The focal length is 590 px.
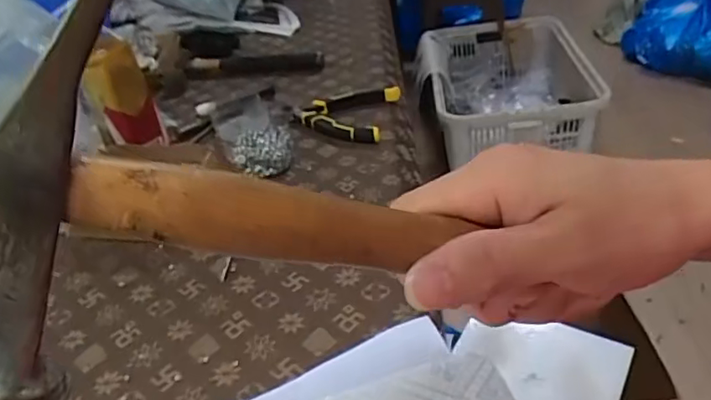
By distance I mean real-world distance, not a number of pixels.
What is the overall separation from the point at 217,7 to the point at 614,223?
0.919m

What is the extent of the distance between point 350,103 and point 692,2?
2.174 m

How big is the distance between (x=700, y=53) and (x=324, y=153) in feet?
6.768

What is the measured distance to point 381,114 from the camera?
0.710 metres

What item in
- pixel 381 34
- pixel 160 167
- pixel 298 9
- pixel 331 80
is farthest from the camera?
pixel 298 9

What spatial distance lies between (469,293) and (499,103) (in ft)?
5.758

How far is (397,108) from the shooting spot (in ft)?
2.423

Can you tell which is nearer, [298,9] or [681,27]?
[298,9]

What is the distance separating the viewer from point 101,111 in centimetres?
65.1

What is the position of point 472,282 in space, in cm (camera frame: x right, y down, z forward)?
(4.2, 2.9, 20.8)

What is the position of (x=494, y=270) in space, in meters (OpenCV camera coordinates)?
(0.049, 0.025, 0.208)

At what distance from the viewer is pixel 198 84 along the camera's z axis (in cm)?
85.2

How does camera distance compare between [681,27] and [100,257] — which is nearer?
[100,257]

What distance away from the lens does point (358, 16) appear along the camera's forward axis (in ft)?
3.212

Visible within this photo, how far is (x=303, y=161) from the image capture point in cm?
65.2

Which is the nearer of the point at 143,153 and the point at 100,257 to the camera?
the point at 100,257

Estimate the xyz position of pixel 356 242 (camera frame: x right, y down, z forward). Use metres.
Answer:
(0.000, 0.015, 0.204)

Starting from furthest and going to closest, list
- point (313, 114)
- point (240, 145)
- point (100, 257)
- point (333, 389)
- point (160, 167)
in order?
point (313, 114) > point (240, 145) > point (100, 257) > point (333, 389) > point (160, 167)

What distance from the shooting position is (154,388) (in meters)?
0.439

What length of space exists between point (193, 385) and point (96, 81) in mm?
361

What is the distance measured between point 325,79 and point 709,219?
2.076 feet

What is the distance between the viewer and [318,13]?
3.332ft

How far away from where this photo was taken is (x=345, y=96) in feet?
2.463
